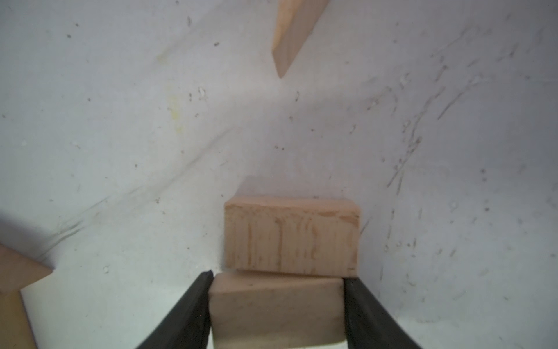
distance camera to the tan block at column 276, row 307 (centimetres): 8.3
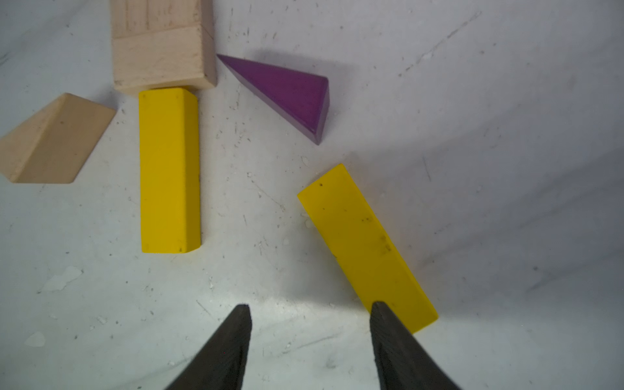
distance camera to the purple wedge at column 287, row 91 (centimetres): 10.9
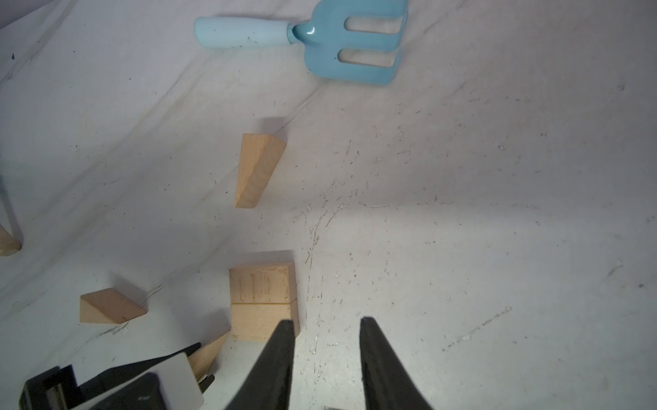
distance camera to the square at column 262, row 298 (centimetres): 20.4
